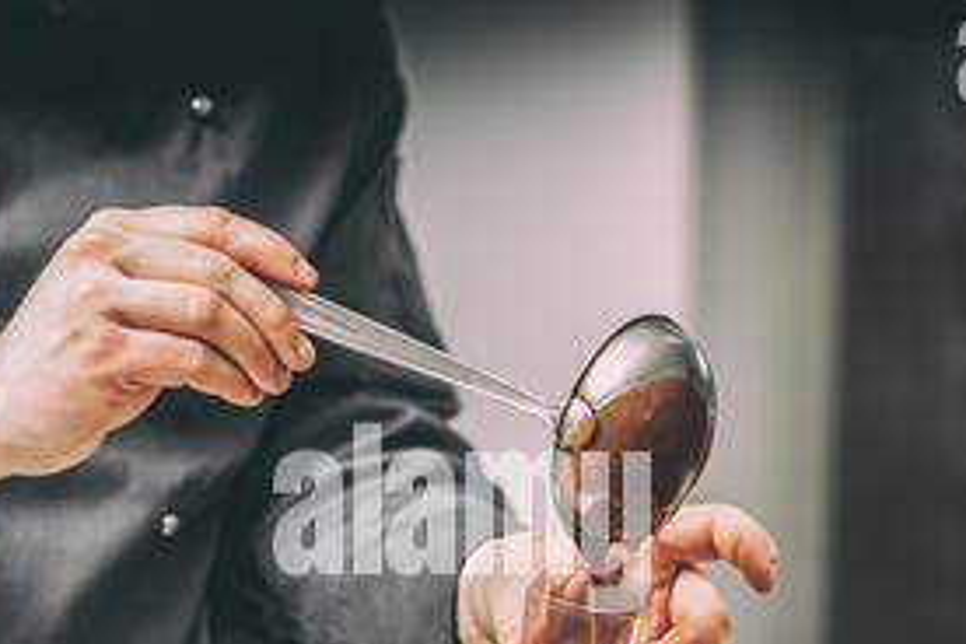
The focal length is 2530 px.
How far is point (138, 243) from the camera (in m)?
0.825
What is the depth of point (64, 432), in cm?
85.2
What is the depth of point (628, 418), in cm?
83.8
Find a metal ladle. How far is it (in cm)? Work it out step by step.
Pixel: (593, 418)
Endpoints: (278, 292), (705, 460)
Size in pixels = sqrt((705 - 278)^2 + (460 - 292)^2) = 459 px
Actual size: about 15.2 cm
Depth = focal length * actual size / size in pixels = 2530 * 15.2 / 459 = 83.8 cm
